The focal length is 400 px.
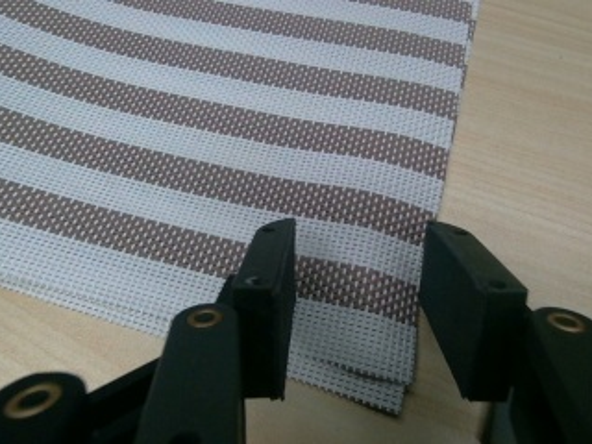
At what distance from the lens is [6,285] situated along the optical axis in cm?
11.8

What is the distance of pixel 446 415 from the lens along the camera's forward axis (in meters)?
0.098

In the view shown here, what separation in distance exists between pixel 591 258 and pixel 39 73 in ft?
0.630

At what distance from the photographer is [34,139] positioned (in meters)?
0.138

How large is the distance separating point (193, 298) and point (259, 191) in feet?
0.122

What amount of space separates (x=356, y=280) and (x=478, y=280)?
1.95 inches

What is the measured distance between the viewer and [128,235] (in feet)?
0.399

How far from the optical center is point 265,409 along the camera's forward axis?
0.335ft

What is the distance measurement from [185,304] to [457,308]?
0.072 meters

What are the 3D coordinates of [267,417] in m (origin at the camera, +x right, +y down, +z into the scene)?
(-0.007, 0.049, 0.101)

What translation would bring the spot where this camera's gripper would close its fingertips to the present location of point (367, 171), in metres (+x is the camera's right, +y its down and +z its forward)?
(0.007, -0.022, 0.013)

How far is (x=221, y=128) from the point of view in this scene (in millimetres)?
135

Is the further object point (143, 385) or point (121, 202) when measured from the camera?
point (121, 202)

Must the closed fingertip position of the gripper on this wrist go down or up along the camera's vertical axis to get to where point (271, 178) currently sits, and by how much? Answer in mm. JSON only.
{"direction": "up", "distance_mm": 20}

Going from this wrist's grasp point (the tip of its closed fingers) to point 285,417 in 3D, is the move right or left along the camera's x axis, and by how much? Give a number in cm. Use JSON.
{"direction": "left", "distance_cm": 1.8}

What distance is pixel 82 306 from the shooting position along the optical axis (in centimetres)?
11.4

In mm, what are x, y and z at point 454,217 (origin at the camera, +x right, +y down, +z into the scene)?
(48, -1, 118)

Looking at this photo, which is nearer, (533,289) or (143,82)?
(533,289)

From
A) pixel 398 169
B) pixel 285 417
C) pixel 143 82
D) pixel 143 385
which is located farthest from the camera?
pixel 143 82

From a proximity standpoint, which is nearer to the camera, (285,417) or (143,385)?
(143,385)

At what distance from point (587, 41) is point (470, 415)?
0.138 metres

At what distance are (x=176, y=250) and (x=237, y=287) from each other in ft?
0.192

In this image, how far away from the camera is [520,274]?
0.360 ft

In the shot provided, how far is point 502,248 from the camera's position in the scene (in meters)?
0.113

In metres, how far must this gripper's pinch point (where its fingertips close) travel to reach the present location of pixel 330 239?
0.008

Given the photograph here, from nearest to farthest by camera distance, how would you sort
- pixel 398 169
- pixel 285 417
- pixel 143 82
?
1. pixel 285 417
2. pixel 398 169
3. pixel 143 82

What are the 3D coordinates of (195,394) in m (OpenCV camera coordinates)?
(-0.012, 0.021, 0.049)
